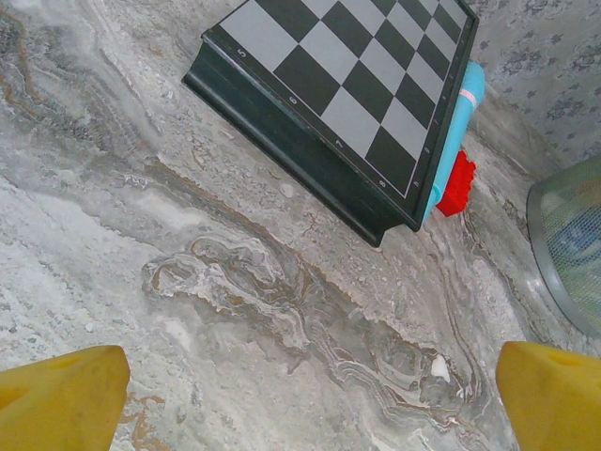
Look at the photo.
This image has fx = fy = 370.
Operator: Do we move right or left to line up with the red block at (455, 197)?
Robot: right
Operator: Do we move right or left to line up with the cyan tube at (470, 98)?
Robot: right
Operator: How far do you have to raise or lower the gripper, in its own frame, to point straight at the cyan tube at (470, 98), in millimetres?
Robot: 29 millimetres up
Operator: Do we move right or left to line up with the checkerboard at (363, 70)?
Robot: right
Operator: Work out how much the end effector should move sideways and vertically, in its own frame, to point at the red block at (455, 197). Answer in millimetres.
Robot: 132 millimetres right / 49 millimetres down
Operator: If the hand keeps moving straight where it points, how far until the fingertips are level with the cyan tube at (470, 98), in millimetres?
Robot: around 322 millimetres
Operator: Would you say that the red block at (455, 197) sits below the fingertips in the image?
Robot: no
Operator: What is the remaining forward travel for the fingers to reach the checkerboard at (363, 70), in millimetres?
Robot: around 231 millimetres
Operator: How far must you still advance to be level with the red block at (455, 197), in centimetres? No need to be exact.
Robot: around 24 centimetres
